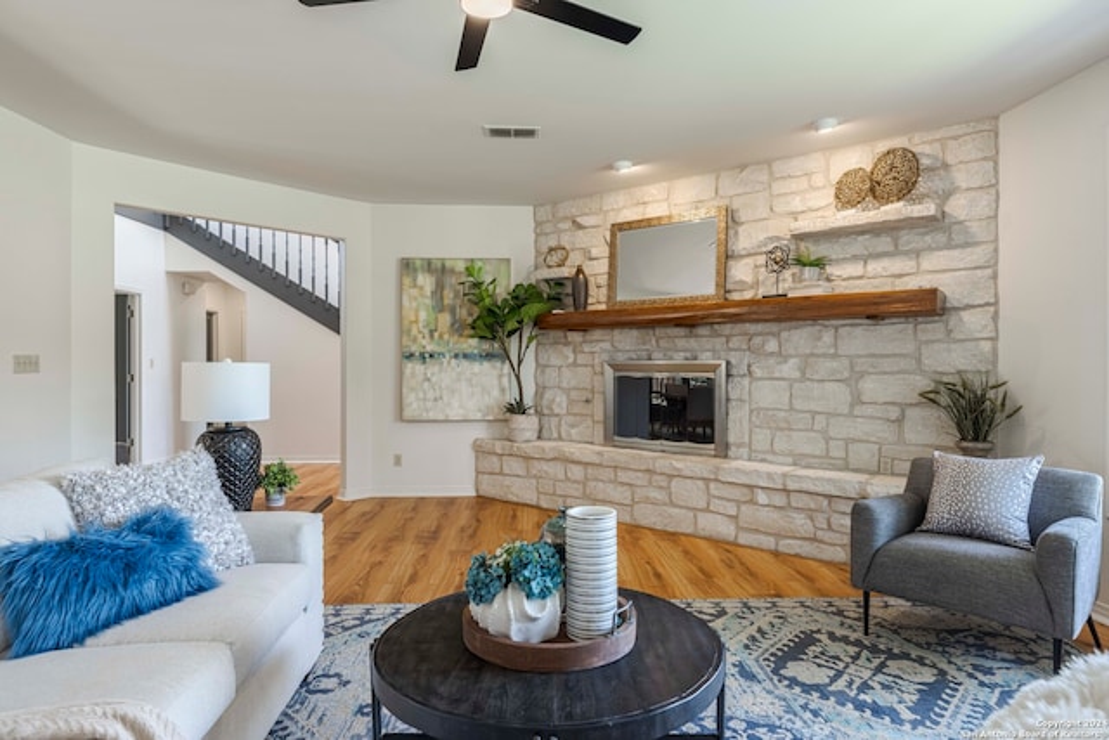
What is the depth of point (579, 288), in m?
4.959
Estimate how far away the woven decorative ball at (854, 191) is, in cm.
387.1
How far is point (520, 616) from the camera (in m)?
1.524
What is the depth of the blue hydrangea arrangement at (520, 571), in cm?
154.7
